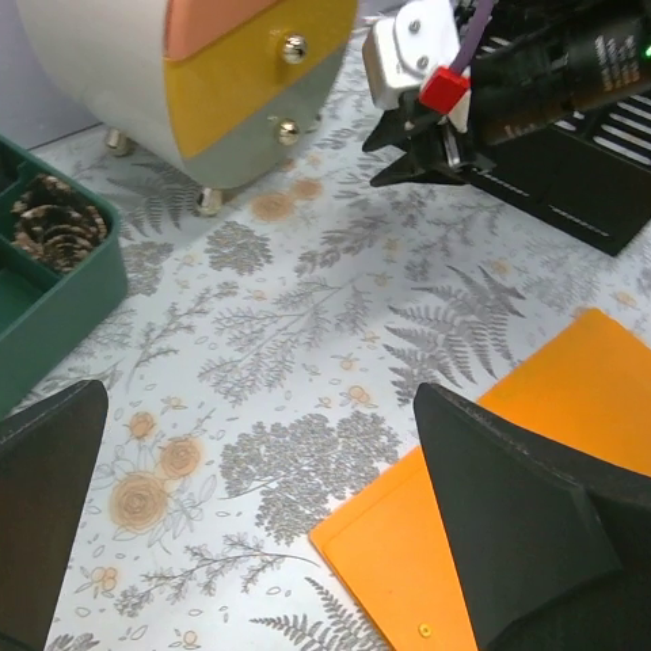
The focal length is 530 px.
### For someone facing the camera, would it be right to tell them the orange folder at <593, 392> is on their left compared to the gold knob at <294, 48>?
Yes

### If crop_x is updated from the gold knob at <294, 48>'s center x to the orange folder at <593, 392>'s center x, does the crop move toward the left or right?
Right

